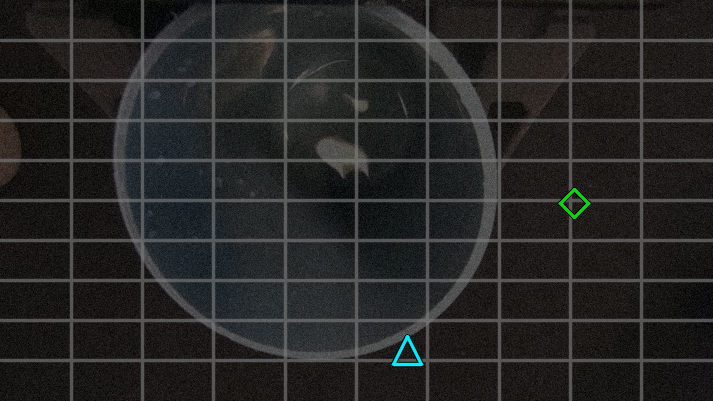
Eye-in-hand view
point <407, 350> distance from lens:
20.6 centimeters.
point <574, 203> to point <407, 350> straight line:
12.0 centimeters.
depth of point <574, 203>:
18.0 centimeters.
